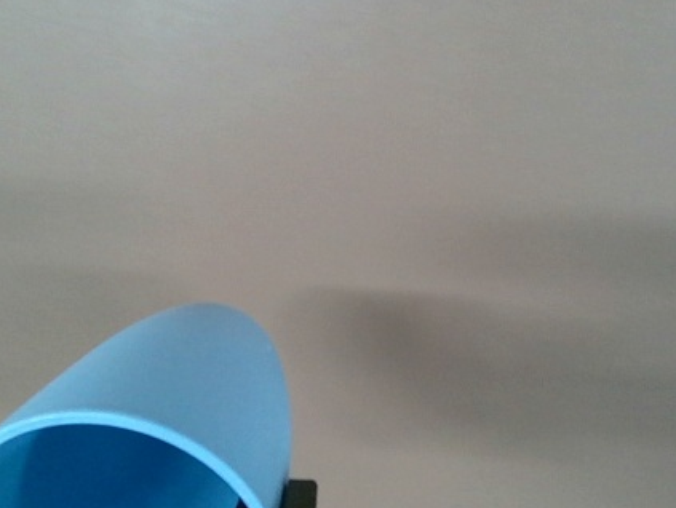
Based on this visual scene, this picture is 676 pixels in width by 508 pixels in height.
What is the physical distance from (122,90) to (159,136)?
0.099 feet

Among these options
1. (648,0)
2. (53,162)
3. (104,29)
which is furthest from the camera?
(53,162)

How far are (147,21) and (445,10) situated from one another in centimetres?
14.9

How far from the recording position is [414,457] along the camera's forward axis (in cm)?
36.2

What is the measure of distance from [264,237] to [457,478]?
0.600ft

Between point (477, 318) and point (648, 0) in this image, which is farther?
point (477, 318)

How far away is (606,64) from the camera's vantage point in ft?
0.984

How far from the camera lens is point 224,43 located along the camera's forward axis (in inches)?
12.54

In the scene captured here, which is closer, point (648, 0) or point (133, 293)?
point (648, 0)

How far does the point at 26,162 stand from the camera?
34.7cm

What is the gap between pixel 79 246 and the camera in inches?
13.99

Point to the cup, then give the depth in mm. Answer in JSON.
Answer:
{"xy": [136, 467], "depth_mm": 182}

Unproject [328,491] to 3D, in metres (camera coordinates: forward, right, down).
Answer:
(0.375, -0.006, 0.147)

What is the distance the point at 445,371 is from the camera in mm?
347

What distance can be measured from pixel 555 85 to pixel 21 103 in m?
0.280

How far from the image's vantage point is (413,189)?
1.066 feet

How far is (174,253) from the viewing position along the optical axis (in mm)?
349

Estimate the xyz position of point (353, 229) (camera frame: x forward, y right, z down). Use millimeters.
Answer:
(334, 8, -13)
